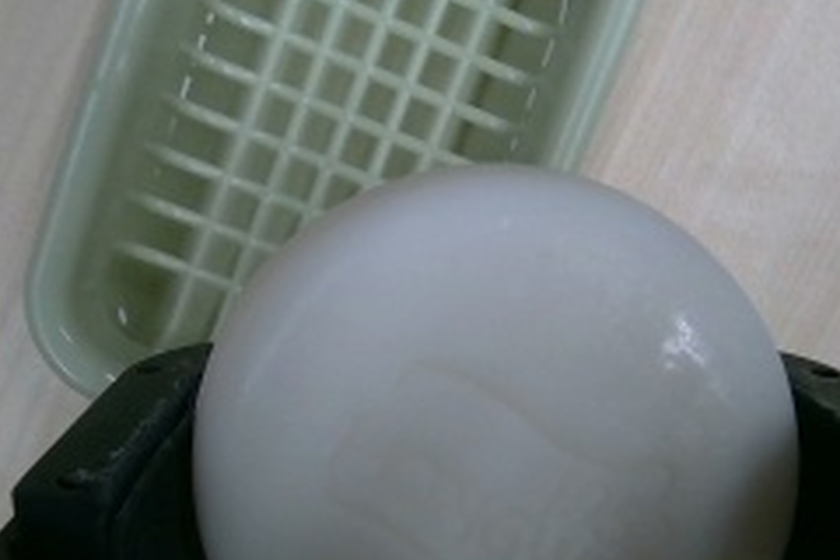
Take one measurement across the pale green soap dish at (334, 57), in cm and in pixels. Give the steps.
True size ≈ 9.2 cm
Edges: (64, 161), (579, 161)
Apparent size = 579 - 64 = 515 px
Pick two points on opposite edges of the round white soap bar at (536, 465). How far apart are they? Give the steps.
True size ≈ 6.1 cm
Edges: (197, 465), (792, 465)
Apparent size = 792 - 197 = 595 px
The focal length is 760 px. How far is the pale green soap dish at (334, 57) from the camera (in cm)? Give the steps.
Depth = focal length · true size / apparent size = 760 · 9.2 / 515 = 13.6 cm
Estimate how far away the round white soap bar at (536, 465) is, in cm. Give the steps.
Depth = focal length · true size / apparent size = 760 · 6.1 / 595 = 7.8 cm
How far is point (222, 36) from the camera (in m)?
0.15
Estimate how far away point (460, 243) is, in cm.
7.3
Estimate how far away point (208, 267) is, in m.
0.15
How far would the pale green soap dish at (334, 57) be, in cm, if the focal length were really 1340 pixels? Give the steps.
Depth = focal length · true size / apparent size = 1340 · 9.2 / 515 = 23.9 cm
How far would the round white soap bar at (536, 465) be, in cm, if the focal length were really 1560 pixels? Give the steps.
Depth = focal length · true size / apparent size = 1560 · 6.1 / 595 = 16.0 cm
